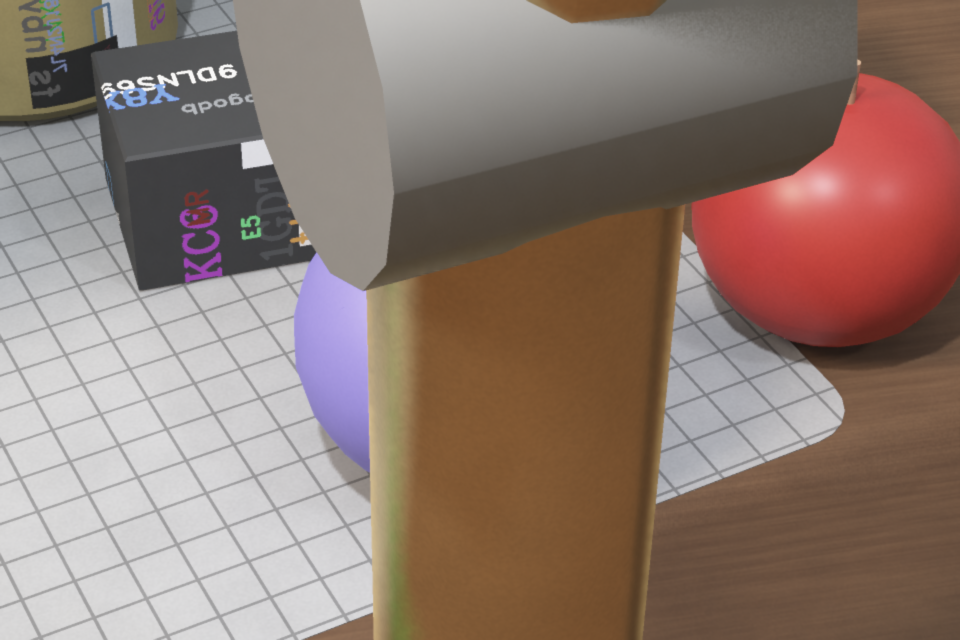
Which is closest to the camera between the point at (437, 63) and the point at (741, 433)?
point at (437, 63)
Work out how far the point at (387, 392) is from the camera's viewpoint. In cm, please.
28.5
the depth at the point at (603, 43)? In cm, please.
23.5
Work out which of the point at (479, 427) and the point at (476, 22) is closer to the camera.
point at (476, 22)
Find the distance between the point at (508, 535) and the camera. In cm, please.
28.8
